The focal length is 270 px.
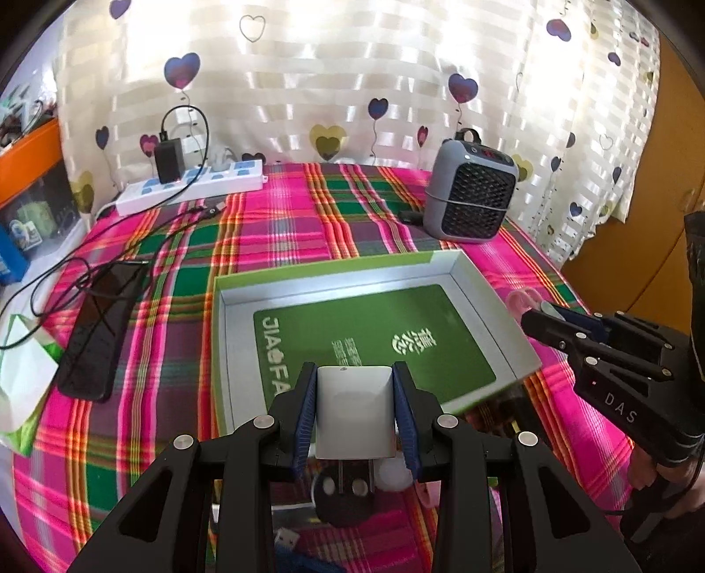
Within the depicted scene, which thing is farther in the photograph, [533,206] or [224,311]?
[533,206]

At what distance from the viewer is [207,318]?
0.687 feet

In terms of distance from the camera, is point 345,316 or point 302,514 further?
point 345,316

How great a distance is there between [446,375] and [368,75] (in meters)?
0.463

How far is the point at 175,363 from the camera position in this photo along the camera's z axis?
178mm

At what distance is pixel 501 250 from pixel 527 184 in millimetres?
398

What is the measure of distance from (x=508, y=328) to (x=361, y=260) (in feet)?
0.486

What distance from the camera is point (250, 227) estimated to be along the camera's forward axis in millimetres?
299

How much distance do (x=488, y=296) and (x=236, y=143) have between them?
1.498 ft

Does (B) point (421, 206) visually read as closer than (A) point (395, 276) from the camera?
No

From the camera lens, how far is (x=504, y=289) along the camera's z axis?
28.8cm

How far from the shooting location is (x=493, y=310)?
23.3cm

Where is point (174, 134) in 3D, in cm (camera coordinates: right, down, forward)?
(-30.7, -28.5, 33.0)

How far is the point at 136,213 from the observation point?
30.3 centimetres

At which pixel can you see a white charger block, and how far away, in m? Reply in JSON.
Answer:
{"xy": [353, 412], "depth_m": 0.099}

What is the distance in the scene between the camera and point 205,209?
0.323m

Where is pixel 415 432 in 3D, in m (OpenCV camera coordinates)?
(0.019, 0.039, 0.072)

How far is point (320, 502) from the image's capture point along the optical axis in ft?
0.371
